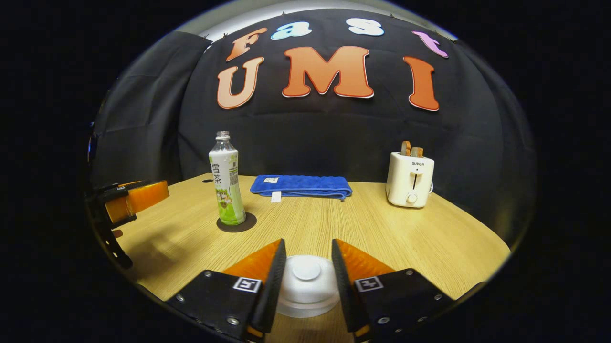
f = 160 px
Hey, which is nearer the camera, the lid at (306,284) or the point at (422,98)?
The lid at (306,284)
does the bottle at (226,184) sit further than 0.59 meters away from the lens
No
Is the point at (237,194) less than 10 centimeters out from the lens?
No
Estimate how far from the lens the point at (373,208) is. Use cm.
43.1 centimeters
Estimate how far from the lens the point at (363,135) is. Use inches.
25.2 inches
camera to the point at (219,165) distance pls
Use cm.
26.1 centimeters
